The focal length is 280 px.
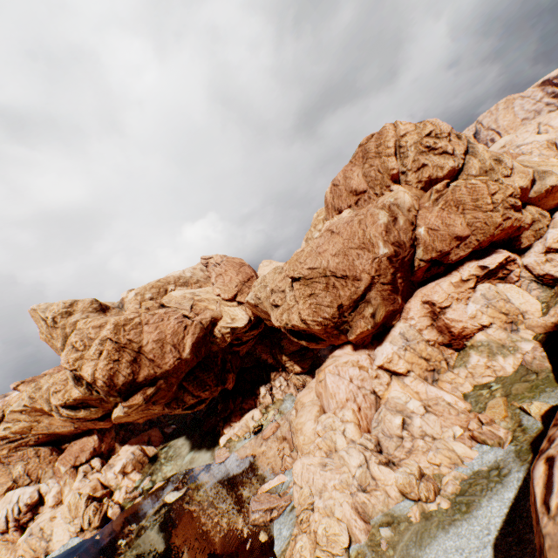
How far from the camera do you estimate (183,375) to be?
5353 cm

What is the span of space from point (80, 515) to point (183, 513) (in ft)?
90.7

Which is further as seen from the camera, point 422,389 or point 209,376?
point 209,376

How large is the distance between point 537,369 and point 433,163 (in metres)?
28.2

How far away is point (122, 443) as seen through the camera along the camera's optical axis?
7544cm

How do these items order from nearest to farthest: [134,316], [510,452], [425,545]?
1. [425,545]
2. [510,452]
3. [134,316]

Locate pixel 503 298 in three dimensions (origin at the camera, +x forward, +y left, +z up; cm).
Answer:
(3522, -2834, -248)

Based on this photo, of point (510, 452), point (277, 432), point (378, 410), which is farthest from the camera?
point (277, 432)

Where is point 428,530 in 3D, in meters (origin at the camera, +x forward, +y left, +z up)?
(19.97, -10.70, -18.00)

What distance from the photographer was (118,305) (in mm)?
61969

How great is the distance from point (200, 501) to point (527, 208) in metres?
64.5

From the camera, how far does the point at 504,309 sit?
34.6 metres

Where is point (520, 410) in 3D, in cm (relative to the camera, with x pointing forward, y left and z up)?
(2545, -2207, -1197)

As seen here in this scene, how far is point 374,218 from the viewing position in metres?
35.6

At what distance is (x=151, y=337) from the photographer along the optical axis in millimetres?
47969

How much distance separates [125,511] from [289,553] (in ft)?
169

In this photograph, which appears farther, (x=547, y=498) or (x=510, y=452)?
(x=510, y=452)

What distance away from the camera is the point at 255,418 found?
62.6 meters

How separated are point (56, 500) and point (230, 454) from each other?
40.6 m

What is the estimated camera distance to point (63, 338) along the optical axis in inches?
1989

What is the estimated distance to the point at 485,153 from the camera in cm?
3888

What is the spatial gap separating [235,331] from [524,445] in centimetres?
4726

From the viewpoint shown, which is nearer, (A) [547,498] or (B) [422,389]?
(A) [547,498]
